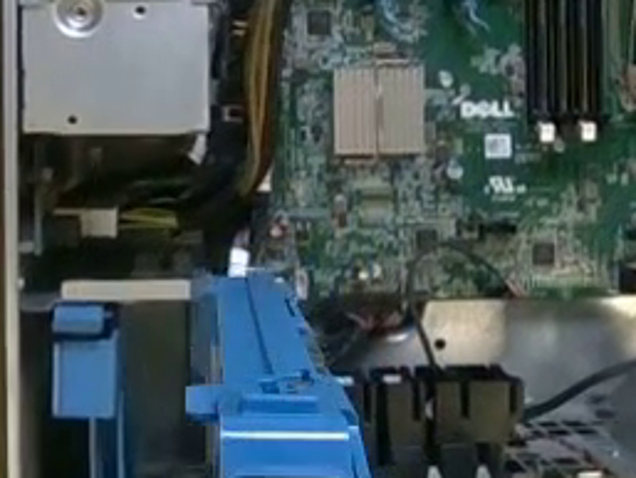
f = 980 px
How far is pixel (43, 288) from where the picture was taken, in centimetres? 33.8 cm
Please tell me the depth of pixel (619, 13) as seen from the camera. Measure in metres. 0.496 m
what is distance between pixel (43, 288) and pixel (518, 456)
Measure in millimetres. 236 mm
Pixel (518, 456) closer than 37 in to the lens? yes
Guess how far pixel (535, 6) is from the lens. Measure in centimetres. 48.7 cm
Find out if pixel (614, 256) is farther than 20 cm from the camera yes
